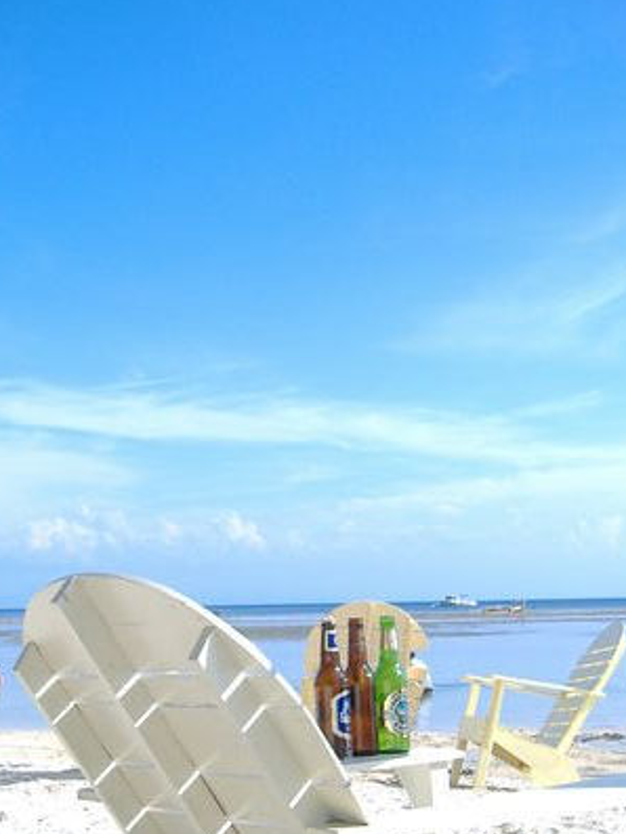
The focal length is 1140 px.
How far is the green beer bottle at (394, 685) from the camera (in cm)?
240.4
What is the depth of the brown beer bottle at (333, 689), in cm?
243.4
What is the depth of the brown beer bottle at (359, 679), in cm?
240.6
